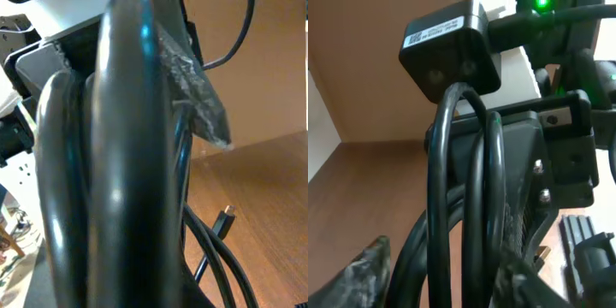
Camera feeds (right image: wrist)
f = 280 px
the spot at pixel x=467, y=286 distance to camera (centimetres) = 8.0
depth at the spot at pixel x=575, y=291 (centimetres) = 51.5
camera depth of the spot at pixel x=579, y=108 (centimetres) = 16.0
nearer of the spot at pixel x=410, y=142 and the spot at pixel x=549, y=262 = spot at pixel x=549, y=262
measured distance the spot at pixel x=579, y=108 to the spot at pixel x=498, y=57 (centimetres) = 5.4
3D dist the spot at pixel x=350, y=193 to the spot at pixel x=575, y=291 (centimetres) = 62.4
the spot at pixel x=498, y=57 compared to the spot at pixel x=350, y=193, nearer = spot at pixel x=498, y=57
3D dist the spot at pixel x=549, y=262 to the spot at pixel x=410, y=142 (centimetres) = 61.4
